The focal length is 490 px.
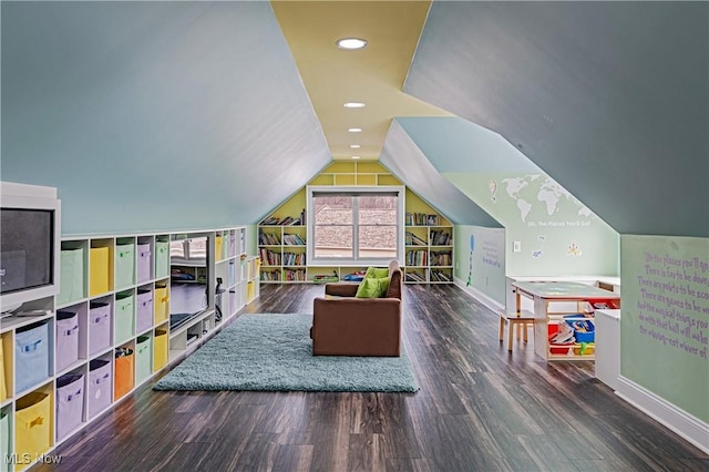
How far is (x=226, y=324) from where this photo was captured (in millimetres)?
6102

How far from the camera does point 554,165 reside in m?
3.41

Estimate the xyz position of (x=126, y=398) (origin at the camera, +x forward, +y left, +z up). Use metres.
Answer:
(3.54, 1.65, -1.18)

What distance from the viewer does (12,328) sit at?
2277 millimetres

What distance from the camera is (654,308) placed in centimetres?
323

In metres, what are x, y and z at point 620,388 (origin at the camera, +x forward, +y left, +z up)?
(3.62, -1.98, -1.13)

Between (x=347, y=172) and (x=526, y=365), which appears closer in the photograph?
(x=526, y=365)

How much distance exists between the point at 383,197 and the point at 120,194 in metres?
7.37

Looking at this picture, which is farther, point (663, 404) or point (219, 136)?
point (219, 136)

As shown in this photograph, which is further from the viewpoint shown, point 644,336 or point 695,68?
point 644,336

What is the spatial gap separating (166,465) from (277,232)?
7897 millimetres

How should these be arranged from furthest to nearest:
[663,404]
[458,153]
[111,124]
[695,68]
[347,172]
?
[347,172]
[458,153]
[663,404]
[111,124]
[695,68]

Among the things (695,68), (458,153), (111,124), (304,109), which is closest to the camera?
(695,68)

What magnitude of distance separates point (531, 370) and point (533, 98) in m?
2.51

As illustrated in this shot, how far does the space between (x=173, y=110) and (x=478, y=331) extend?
13.8 ft

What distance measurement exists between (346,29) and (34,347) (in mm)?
2448

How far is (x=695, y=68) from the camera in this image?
5.65ft

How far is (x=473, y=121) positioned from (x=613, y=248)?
3.43 meters

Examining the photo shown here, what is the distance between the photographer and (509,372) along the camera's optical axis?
416cm

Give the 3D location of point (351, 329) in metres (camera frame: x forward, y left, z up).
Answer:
(4.56, 0.03, -0.87)

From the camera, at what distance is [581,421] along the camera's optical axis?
10.3 ft

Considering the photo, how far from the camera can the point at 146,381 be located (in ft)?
12.8

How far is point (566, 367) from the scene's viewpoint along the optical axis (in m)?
4.34
